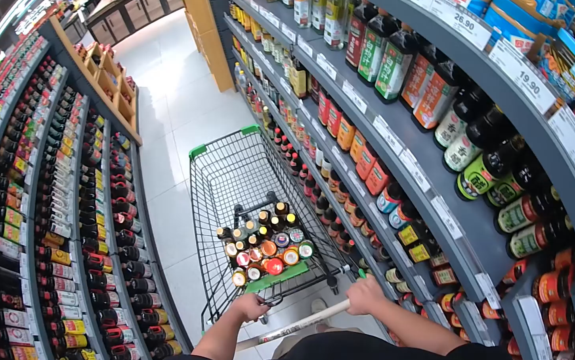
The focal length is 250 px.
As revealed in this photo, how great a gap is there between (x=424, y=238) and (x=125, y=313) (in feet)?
4.779

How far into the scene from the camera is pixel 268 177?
52.28 inches

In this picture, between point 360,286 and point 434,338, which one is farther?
point 360,286

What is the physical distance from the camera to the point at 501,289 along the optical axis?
0.413m

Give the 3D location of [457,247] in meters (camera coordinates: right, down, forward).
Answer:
(0.356, 0.140, 0.410)

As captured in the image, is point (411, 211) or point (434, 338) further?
point (411, 211)

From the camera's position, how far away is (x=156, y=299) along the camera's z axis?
4.368 ft

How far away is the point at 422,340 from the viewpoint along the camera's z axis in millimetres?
338

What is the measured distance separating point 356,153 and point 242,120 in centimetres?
175.2

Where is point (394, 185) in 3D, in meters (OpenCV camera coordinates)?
(0.311, 0.014, 0.664)

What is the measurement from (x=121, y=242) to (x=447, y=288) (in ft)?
5.887

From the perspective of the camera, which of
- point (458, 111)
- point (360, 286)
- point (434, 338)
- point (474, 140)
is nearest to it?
point (434, 338)

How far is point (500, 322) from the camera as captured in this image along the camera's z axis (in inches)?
14.77

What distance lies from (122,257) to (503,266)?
1863 millimetres

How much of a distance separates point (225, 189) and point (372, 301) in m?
0.984

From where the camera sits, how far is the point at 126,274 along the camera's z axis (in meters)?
1.250

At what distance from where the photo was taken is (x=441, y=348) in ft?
0.965

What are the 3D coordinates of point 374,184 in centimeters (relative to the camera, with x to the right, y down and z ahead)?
(28.4, 1.4, 76.2)

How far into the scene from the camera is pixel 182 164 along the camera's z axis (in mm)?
2023

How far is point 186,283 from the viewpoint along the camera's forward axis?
1601 millimetres

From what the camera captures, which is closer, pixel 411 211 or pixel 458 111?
pixel 458 111

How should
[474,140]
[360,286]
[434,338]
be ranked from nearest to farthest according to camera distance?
[434,338]
[474,140]
[360,286]

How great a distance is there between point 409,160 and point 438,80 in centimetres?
19.3
